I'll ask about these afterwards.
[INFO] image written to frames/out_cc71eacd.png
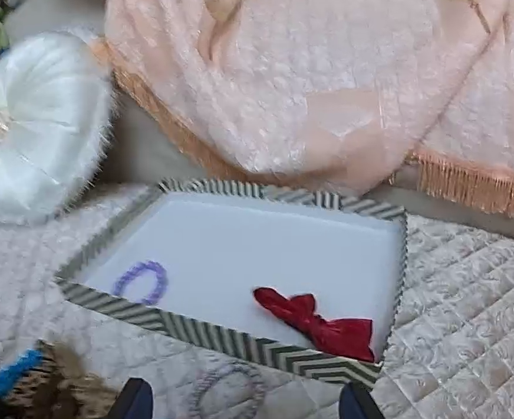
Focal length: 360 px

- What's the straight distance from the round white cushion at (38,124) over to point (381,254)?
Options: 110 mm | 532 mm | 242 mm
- 532 mm
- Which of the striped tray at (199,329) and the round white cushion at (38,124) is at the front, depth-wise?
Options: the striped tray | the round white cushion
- the striped tray
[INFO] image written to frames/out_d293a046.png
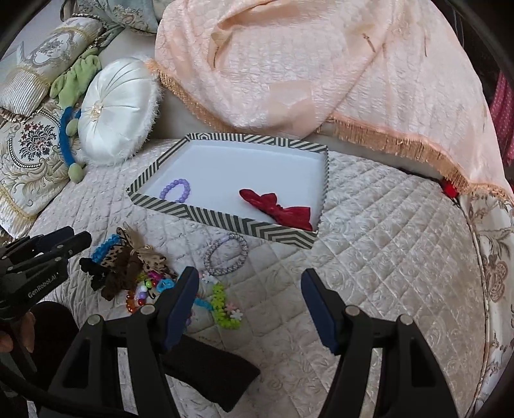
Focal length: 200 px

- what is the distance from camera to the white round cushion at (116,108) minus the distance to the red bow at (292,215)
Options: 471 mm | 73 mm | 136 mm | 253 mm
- 136 mm
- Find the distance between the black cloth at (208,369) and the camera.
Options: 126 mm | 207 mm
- 126 mm
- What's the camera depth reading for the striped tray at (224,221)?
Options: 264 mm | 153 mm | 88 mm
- 264 mm
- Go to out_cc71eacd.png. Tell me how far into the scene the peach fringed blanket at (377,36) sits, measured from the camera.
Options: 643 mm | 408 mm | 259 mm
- 408 mm
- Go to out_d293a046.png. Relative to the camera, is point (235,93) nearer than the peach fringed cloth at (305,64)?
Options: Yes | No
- No
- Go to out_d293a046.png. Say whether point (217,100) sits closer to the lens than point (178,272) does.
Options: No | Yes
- No
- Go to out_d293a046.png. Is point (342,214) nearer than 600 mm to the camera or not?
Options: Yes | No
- Yes
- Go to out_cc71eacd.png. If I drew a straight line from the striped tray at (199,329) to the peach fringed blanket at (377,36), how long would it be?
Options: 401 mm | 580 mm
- 401 mm
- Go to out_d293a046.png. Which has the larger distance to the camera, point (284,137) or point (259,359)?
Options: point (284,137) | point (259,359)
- point (284,137)
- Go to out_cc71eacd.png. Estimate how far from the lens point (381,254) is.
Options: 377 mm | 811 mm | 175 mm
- 377 mm
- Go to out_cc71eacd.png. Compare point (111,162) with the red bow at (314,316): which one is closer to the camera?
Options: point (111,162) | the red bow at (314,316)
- the red bow at (314,316)
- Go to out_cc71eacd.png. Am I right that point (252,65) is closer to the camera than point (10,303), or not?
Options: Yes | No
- No
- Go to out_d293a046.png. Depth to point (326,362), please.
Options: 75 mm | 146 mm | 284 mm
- 146 mm
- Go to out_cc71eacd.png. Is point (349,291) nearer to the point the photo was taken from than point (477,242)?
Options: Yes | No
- Yes
